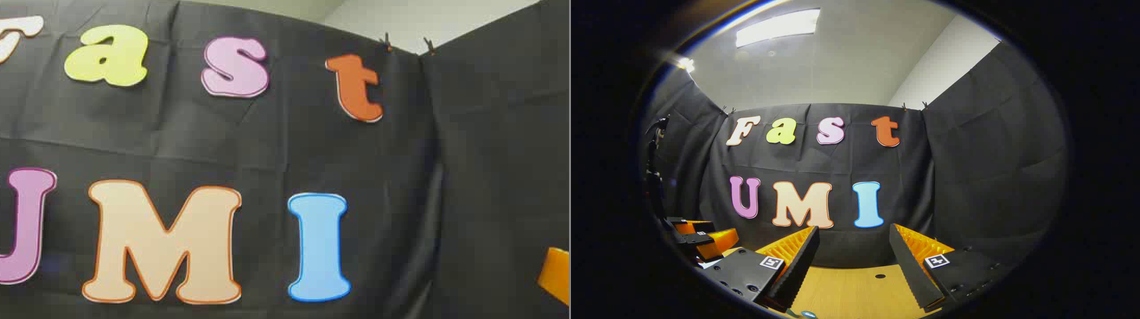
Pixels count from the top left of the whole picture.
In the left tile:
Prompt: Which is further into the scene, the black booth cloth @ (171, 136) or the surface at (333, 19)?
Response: The surface at (333, 19)

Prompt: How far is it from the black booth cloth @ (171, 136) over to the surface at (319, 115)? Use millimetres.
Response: 373 mm

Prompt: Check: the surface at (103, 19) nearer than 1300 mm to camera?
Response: Yes

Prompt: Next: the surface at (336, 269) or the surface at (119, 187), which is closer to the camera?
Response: The surface at (119, 187)

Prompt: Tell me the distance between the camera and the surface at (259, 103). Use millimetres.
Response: 787 mm

